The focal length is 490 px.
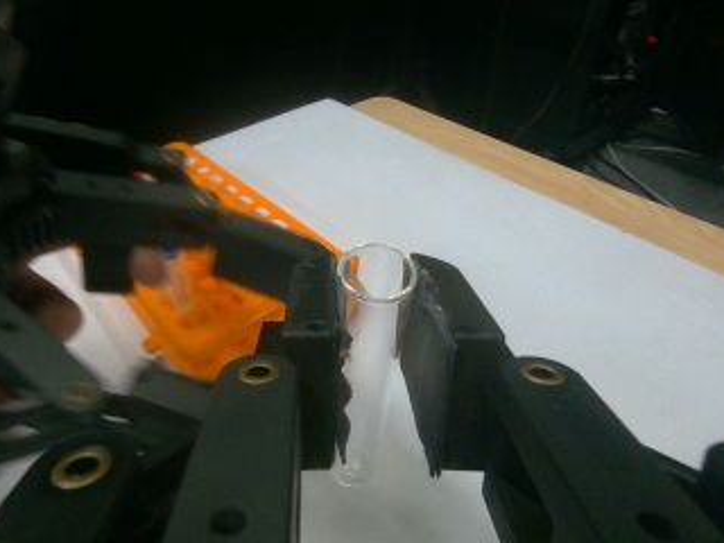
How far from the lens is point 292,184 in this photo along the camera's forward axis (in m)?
0.487

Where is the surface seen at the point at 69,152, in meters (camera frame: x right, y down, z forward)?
(-0.096, -0.039, 0.153)

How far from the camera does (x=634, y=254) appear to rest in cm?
40.0

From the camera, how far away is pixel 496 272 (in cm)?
38.4

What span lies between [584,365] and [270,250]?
0.801ft

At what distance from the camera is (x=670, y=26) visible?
176.0 centimetres

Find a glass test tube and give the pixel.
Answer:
(369, 340)

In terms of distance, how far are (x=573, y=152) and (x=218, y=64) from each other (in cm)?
117.3

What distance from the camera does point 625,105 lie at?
181.9cm

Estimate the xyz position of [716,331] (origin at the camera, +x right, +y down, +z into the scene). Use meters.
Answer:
(0.231, 0.039, 0.339)

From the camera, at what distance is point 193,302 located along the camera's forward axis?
0.943 feet

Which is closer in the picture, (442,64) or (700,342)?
(700,342)

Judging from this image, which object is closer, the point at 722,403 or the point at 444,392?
the point at 444,392

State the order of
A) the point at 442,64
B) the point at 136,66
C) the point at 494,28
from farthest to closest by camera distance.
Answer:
1. the point at 442,64
2. the point at 494,28
3. the point at 136,66

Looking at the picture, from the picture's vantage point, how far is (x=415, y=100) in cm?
168.0

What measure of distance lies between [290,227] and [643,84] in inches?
76.00

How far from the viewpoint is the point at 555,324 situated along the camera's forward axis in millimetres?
343

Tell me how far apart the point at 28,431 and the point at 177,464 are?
1.82 inches
